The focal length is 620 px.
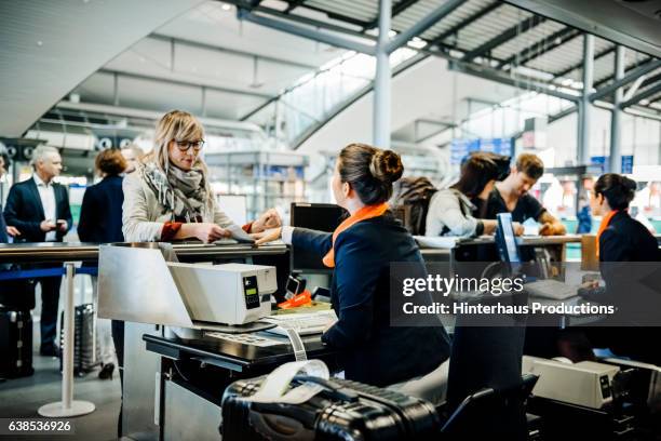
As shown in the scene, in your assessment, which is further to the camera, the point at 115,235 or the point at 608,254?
the point at 115,235

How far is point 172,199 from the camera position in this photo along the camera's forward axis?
2604 mm

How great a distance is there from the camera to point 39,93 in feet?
28.7

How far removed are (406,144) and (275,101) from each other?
4211 millimetres

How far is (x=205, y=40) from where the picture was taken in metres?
14.2

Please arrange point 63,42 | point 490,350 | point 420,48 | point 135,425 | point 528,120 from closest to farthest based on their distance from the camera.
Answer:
point 490,350 → point 135,425 → point 63,42 → point 528,120 → point 420,48

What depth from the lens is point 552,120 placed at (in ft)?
62.6

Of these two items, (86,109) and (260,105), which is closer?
(86,109)

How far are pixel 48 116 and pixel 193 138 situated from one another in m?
12.3

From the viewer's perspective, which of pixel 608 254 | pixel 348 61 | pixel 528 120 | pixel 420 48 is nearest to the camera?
pixel 608 254

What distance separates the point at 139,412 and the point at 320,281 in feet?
3.44

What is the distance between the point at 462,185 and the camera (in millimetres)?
4074

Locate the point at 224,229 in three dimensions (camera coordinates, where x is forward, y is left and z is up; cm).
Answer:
(239, 41, -4)

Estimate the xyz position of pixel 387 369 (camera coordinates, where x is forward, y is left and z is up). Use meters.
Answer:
(1.96, -0.18, -0.47)

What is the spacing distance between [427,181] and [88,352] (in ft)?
9.24

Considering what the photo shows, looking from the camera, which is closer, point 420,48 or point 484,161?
point 484,161

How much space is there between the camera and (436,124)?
813 inches

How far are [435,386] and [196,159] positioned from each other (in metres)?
1.40

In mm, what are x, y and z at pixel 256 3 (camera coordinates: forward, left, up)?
(10648, 1274, 3729)

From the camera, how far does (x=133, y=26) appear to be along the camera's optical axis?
7562 mm

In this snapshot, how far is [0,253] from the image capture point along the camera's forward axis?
7.30 ft

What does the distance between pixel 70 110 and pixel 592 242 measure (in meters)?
12.2

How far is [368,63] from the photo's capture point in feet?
54.7
